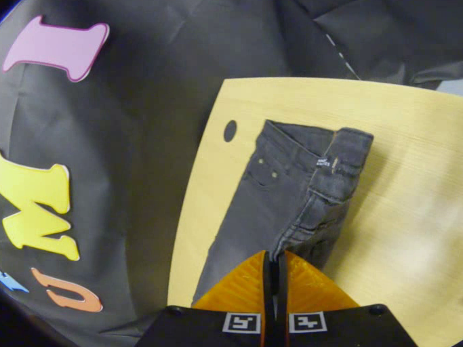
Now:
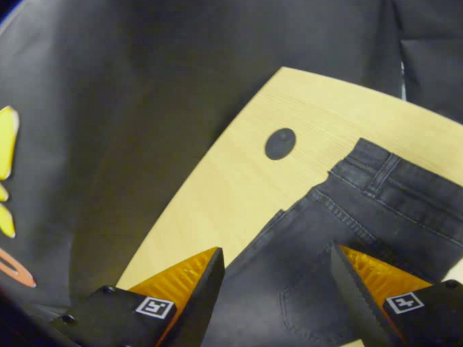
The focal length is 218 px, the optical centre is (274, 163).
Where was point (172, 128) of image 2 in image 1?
[168, 144]
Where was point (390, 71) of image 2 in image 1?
[318, 46]
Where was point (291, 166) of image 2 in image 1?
[242, 143]
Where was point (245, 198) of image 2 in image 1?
[223, 171]
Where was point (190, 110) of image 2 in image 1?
[174, 129]
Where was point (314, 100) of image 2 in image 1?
[243, 97]
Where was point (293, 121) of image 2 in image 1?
[235, 115]
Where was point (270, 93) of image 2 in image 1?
[221, 100]
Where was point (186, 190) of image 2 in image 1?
[193, 183]
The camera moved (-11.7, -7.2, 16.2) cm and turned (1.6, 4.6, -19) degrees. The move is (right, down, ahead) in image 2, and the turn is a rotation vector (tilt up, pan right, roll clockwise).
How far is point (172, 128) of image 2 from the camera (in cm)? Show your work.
In image 1: (168, 144)
Lens distortion: too large to triangulate
Depth by eye ≈ 38.2 cm
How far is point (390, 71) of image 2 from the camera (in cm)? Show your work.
In image 1: (318, 46)
Lens distortion: too large to triangulate
Depth by eye ≈ 54.4 cm
